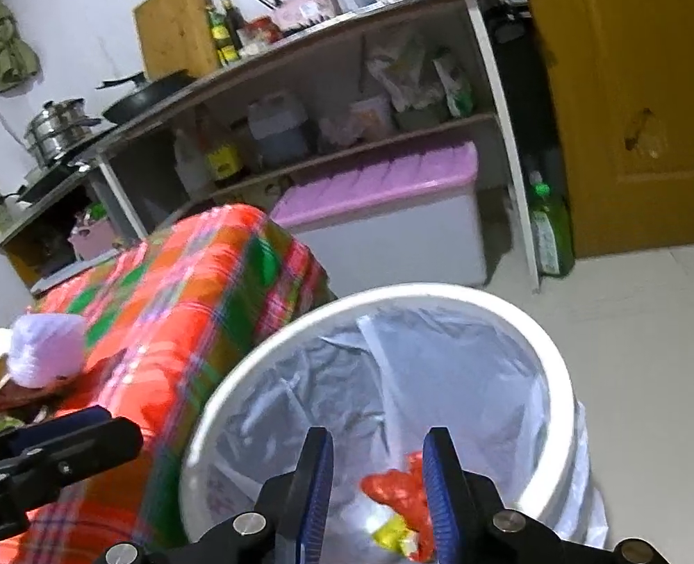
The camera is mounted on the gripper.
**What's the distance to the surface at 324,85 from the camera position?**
Maybe 123.0 centimetres.

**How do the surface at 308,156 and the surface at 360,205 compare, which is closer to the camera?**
Going with the surface at 360,205.

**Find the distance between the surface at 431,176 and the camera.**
Estimated at 94.1 centimetres.

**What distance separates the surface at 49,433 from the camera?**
The surface at 49,433 sits about 16.9 centimetres away.

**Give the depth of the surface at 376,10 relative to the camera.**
That's 69.6 centimetres.

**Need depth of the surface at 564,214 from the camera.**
The surface at 564,214 sits about 93.9 centimetres away.

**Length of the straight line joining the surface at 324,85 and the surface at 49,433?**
Close to 126.5 centimetres.

